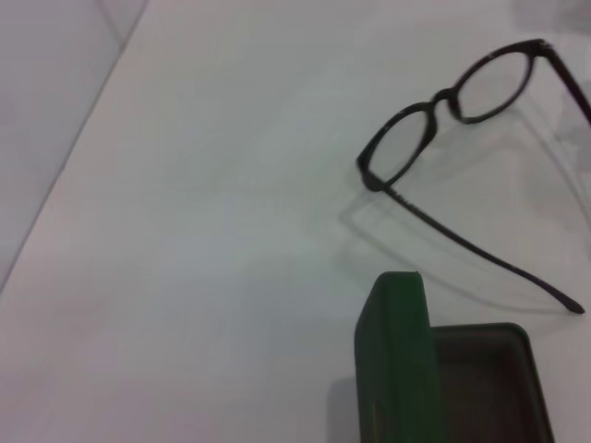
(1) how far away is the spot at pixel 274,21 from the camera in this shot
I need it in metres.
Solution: 0.506 metres
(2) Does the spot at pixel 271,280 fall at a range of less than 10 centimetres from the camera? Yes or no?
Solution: no
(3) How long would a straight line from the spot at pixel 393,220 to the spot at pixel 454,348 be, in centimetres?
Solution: 9.9 centimetres
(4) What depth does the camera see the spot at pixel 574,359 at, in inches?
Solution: 11.3 inches
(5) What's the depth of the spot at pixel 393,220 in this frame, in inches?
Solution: 14.2 inches
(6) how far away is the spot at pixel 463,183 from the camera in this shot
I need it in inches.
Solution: 14.3 inches
